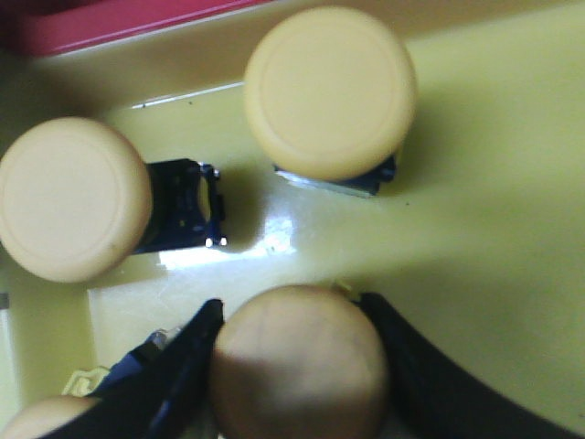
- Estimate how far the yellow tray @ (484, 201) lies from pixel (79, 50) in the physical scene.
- roughly 15.4 centimetres
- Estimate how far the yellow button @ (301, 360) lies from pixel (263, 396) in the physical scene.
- roughly 1.0 centimetres
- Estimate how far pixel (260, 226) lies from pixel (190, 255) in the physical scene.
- roughly 3.0 centimetres
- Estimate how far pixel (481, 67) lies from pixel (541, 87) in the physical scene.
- roughly 2.2 centimetres
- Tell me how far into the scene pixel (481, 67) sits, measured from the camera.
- Approximately 16.9 centimetres.
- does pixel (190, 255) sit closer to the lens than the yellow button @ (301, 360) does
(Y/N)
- N
